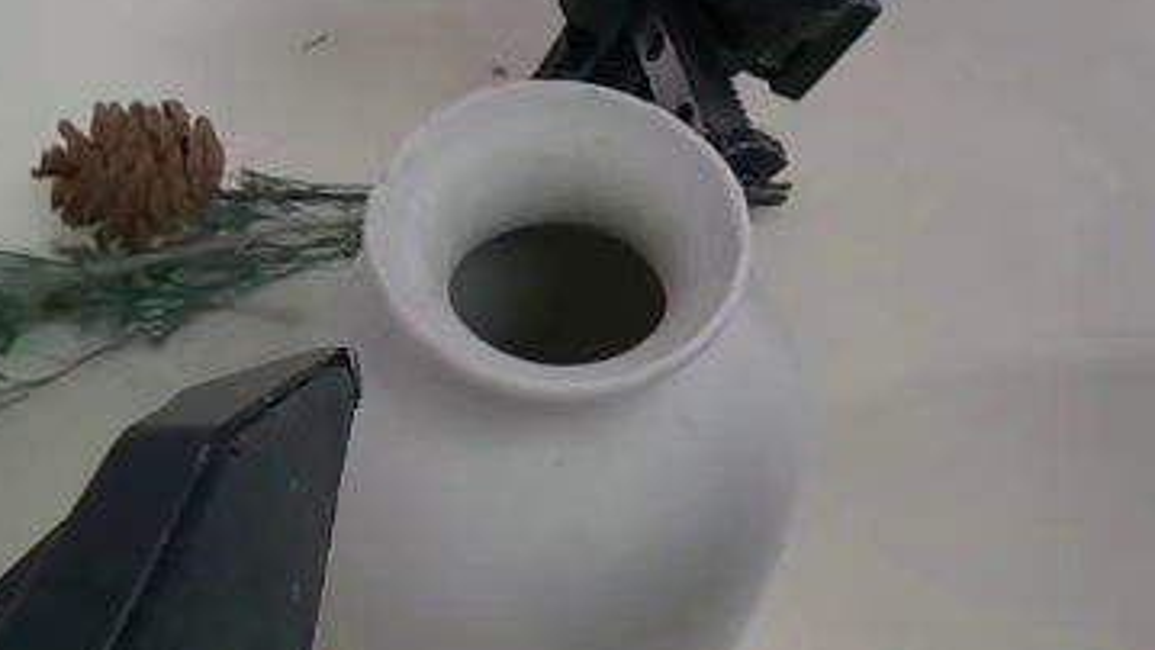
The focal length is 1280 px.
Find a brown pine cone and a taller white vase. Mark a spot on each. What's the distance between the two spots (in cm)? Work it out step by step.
Brown pine cone: pixel (136, 181), depth ≈ 30.8 cm
Taller white vase: pixel (587, 413), depth ≈ 15.7 cm
Offset in the image plane ≈ 12.4 cm
Depth offset = 30.8 - 15.7 = 15.1 cm
Total distance = sqrt(offset in the image plane^2 + depth offset^2) = sqrt(12.4^2 + 15.1^2) = 19.5 cm
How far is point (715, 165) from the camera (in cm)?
16.0
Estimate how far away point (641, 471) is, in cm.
16.5
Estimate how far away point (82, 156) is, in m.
0.311
